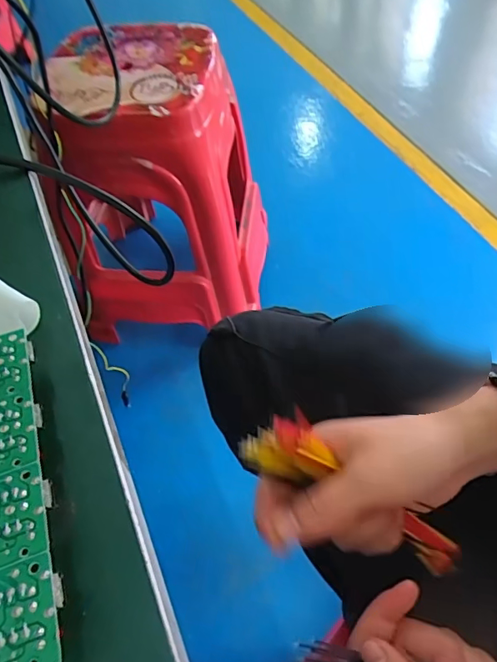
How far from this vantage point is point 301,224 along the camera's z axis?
1.587m

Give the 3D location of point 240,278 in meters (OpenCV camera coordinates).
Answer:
(-0.016, -0.105, 1.014)

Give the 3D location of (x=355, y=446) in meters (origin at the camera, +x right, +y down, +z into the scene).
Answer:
(0.054, 0.058, 0.258)

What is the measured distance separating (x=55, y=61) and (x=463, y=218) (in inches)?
37.63

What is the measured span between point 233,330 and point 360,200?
1.046 m

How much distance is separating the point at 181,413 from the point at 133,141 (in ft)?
1.697

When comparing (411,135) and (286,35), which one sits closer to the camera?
(411,135)

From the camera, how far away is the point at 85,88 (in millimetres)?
779

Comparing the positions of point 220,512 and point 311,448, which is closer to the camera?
point 311,448

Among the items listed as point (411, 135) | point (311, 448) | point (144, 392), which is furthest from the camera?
point (411, 135)

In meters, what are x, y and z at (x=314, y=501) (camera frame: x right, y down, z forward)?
(0.032, 0.083, 0.249)

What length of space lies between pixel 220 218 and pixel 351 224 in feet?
2.246

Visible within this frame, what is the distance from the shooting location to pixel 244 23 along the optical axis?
2192 mm

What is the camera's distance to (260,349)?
1.580 feet

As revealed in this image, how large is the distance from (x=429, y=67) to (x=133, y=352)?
1387 mm

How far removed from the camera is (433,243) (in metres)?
1.274

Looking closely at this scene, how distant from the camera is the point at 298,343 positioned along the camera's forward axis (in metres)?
0.453

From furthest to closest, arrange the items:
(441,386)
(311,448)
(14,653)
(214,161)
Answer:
(214,161), (441,386), (311,448), (14,653)

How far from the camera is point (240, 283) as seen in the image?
1022 millimetres

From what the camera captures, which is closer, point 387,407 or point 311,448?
point 311,448

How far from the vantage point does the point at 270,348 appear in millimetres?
475

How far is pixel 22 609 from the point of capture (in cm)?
12.3

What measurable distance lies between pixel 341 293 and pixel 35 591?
143.0 centimetres
